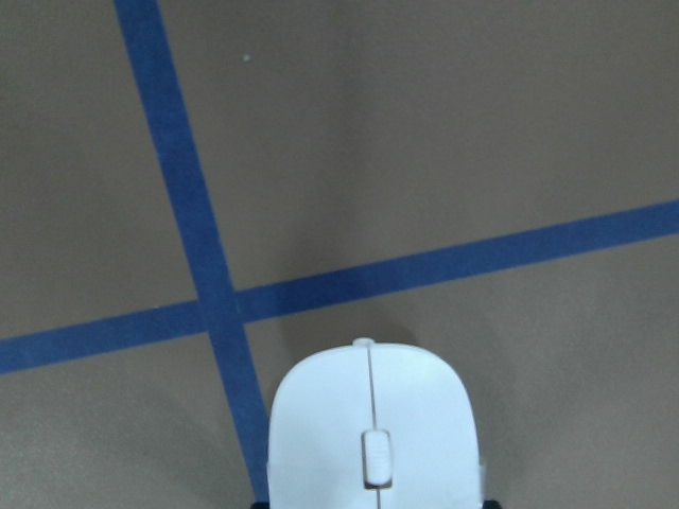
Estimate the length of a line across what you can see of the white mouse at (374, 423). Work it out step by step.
True size ≈ 5.0 cm
Opposite edges: (271, 423), (473, 423)
Size in pixels = 473 - 271 = 202 px
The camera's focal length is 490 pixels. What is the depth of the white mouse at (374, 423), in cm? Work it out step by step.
Depth = focal length * true size / size in pixels = 490 * 5.0 / 202 = 12.1 cm
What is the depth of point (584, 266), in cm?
14.5
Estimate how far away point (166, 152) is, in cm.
12.8
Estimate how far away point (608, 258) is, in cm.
14.5
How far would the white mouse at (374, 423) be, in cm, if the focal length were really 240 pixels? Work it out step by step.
Depth = focal length * true size / size in pixels = 240 * 5.0 / 202 = 5.9 cm
